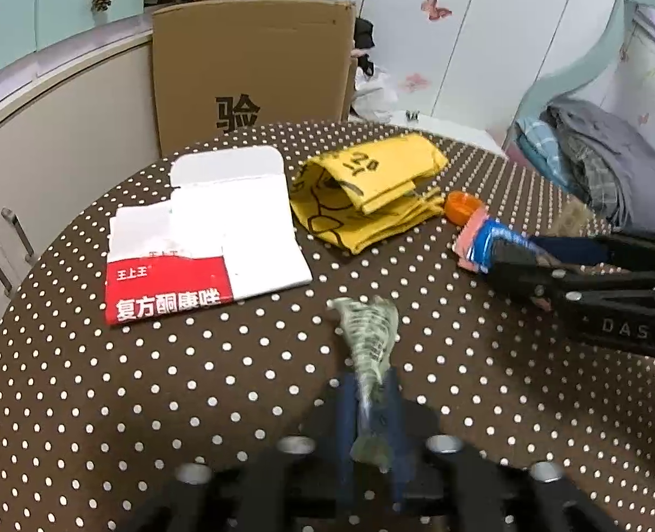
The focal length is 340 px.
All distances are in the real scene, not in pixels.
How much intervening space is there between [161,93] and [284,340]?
30.11 inches

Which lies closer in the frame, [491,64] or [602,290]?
[602,290]

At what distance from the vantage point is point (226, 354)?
0.14 meters

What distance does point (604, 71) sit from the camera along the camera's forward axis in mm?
944

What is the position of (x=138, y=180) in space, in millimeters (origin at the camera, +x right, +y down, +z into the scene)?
(-152, -70, 230)

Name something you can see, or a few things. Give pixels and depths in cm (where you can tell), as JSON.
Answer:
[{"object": "crumpled clear-green wrapper", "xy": [369, 337]}, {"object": "red-and-white flattened box", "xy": [199, 242], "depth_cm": 16.5}, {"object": "polka-dot table", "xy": [145, 394], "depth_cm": 12.0}]

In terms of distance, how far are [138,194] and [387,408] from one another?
0.743 ft

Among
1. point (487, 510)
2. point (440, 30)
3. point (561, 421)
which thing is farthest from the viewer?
point (440, 30)

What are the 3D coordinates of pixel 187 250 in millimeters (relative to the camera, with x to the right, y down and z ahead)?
(-72, -9, 161)

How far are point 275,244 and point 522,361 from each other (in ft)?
0.47

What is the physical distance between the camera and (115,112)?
0.55 metres

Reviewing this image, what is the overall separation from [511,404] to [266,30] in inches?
28.28

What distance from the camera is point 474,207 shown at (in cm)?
21.8

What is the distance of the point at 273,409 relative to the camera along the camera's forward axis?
0.12m

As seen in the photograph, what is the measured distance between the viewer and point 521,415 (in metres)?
0.13

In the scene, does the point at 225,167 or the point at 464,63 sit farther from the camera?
the point at 464,63

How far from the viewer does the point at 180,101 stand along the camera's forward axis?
26.00 inches

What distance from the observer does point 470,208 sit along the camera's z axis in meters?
0.22
